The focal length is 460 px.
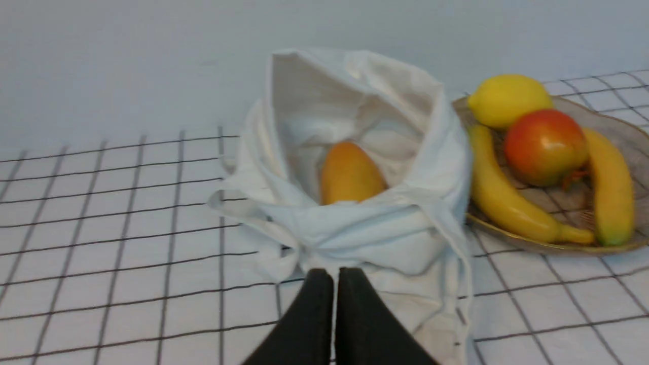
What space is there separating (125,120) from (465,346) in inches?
17.49

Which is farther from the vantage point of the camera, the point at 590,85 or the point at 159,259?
the point at 590,85

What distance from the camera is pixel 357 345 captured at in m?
0.08

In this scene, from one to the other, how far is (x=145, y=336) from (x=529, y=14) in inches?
21.66

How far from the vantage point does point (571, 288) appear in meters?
0.37

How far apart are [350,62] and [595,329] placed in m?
0.29

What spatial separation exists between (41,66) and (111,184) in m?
0.14

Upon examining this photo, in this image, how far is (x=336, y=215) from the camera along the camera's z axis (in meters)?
0.34

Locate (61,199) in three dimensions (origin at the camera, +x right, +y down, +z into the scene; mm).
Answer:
(-278, 12, 482)

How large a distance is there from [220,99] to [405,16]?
23.9cm

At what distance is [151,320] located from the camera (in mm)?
367

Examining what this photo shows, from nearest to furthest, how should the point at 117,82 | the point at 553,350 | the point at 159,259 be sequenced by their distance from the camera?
the point at 553,350
the point at 159,259
the point at 117,82

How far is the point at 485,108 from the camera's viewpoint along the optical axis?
485mm

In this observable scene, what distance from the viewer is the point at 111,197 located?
0.48 metres

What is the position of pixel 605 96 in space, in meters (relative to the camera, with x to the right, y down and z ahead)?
(0.348, -0.115, 0.574)

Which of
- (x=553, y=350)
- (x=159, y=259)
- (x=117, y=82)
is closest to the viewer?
(x=553, y=350)

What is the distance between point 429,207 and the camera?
0.34 metres

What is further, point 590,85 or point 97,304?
point 590,85

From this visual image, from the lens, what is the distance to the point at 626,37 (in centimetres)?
60.8

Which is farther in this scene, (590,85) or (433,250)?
(590,85)

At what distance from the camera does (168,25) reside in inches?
18.97

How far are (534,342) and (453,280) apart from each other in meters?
0.07

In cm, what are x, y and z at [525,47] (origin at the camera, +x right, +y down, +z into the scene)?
(25.5, -18.0, 59.0)
